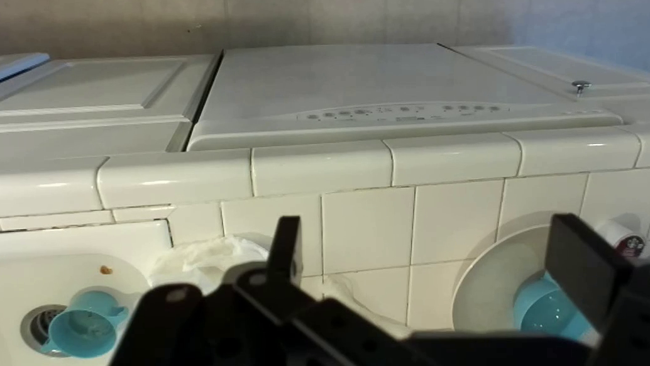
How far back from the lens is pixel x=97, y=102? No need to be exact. approx. 74cm
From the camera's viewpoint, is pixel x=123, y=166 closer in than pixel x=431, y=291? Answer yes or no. yes
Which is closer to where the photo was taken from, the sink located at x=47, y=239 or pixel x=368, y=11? the sink located at x=47, y=239
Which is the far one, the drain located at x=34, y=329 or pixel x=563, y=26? pixel x=563, y=26
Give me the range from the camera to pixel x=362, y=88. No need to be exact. approx. 79cm
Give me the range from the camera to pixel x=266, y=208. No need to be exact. approx. 53cm
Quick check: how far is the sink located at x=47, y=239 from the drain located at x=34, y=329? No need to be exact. approx. 13cm
